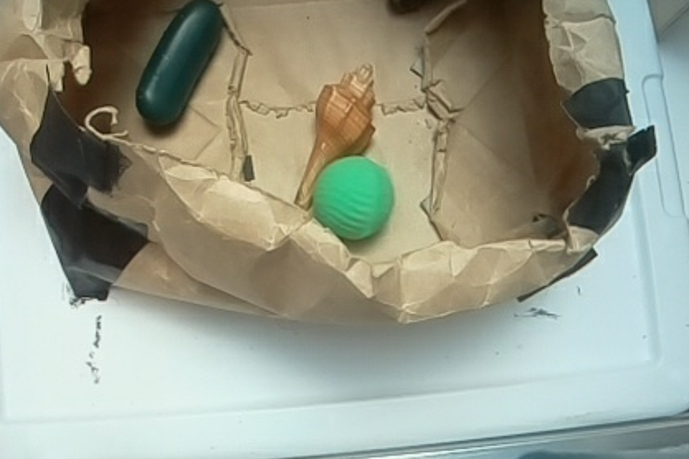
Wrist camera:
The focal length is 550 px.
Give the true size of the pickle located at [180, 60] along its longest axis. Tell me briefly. Looks like 0.073 m.
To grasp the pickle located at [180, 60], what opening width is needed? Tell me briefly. Best guess: 0.027 m.
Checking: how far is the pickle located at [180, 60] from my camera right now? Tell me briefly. About 0.273 m from the camera.
